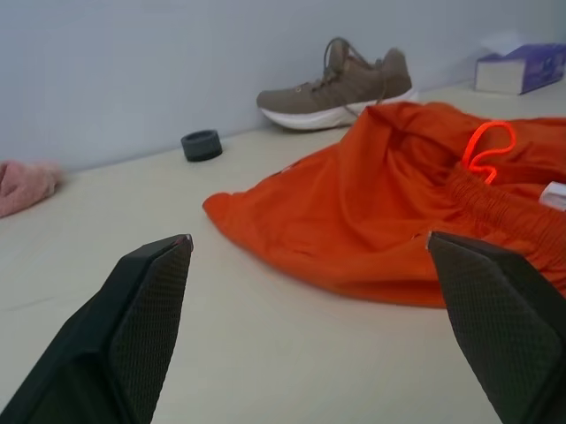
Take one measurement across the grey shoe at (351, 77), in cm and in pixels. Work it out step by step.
Actual span ≈ 24.7 cm
Opposite edges: (261, 111), (404, 58)
Span in the image = √((404 − 261)² + (111 − 58)²) = 153 px
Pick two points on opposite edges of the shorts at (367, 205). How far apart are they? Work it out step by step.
Actual span ≈ 30.0 cm
Opposite edges: (203, 205), (543, 205)
Span in the image = 543 − 203 = 340 px
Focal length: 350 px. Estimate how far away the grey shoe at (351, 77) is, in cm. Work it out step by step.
Distance from the camera = focal length × actual span / span in the image = 350 × 24.7 / 153 = 56.5 cm
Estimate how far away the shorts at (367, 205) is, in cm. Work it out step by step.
Distance from the camera = focal length × actual span / span in the image = 350 × 30.0 / 340 = 30.9 cm
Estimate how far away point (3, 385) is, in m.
0.222
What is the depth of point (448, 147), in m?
0.308
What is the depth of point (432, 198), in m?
0.299
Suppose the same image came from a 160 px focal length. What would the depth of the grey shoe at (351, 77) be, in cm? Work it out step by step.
Distance from the camera = focal length × actual span / span in the image = 160 × 24.7 / 153 = 25.8 cm
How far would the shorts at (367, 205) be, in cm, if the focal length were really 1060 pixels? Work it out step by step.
Distance from the camera = focal length × actual span / span in the image = 1060 × 30.0 / 340 = 93.5 cm
